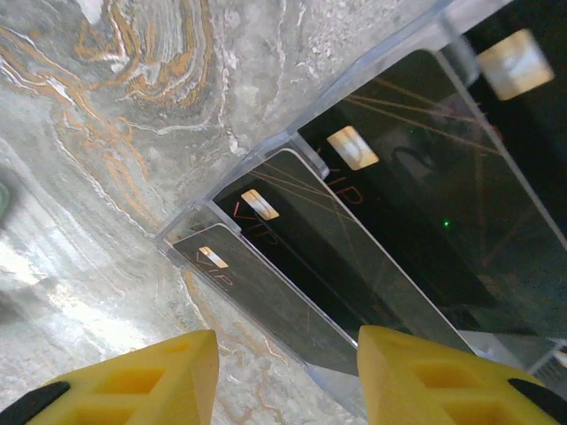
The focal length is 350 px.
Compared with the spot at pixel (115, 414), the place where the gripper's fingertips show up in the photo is higher.
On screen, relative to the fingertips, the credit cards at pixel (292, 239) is higher.
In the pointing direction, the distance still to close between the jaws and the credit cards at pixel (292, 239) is 0.7 inches.
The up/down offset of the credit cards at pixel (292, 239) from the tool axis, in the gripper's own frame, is 0.9 inches up.
